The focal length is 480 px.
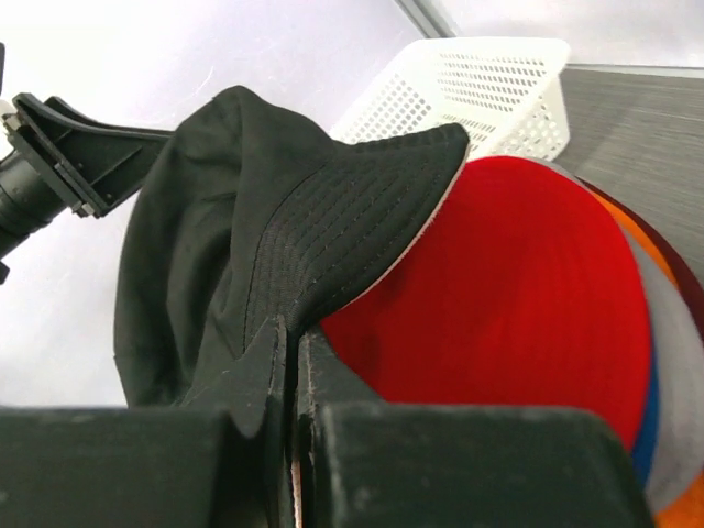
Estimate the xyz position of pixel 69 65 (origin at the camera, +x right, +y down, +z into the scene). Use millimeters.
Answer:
(-411, -290, 651)

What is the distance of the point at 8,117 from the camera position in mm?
328

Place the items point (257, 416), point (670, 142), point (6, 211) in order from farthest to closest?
point (670, 142)
point (6, 211)
point (257, 416)

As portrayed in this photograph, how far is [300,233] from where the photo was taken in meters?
0.154

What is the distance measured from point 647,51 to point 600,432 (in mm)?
603

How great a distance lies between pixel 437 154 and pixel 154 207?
0.548 ft

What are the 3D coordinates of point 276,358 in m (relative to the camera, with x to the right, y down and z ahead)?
(-0.017, 0.021, 0.104)

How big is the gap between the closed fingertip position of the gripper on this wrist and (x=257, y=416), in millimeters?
78

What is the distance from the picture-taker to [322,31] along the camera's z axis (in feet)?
2.490

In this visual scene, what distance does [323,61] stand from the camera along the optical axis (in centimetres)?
77.8

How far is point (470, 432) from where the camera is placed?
0.034m

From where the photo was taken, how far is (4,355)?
78.5 centimetres

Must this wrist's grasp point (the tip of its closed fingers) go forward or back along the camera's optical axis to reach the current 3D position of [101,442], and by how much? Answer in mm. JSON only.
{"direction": "back", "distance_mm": 117}

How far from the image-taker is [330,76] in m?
0.791

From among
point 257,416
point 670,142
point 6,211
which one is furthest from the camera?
point 670,142

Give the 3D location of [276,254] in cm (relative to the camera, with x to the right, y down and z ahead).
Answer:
(-2.6, -0.3, 15.8)

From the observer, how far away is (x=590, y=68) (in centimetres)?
59.0

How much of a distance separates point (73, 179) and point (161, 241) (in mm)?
139

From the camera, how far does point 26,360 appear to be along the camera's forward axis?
0.802 metres

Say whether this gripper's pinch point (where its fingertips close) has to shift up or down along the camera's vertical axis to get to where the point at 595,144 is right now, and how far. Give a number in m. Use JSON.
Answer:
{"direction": "up", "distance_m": 0.143}

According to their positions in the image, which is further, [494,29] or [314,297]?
[494,29]

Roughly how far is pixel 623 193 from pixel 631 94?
134 mm

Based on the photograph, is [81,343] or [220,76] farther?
[81,343]

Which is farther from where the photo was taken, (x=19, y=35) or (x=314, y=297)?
(x=19, y=35)

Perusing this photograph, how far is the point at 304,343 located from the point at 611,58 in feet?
1.951

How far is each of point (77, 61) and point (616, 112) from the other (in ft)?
2.292

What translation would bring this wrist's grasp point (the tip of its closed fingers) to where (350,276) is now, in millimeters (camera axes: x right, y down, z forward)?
(18, -16, -10)
